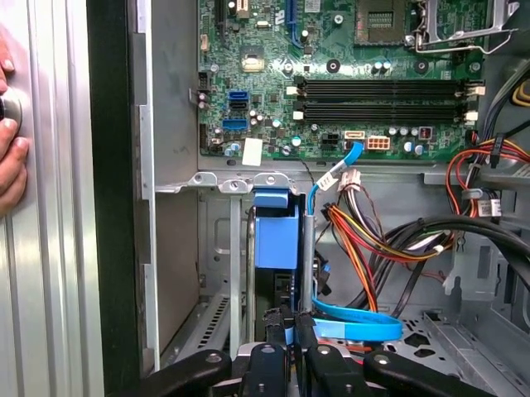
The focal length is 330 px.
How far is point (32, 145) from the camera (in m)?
0.342
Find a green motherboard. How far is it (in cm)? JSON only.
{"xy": [273, 55], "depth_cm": 29.4}
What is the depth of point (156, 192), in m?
0.166
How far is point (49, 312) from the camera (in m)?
0.362
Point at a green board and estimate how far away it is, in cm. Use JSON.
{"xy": [341, 41], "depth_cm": 28.7}
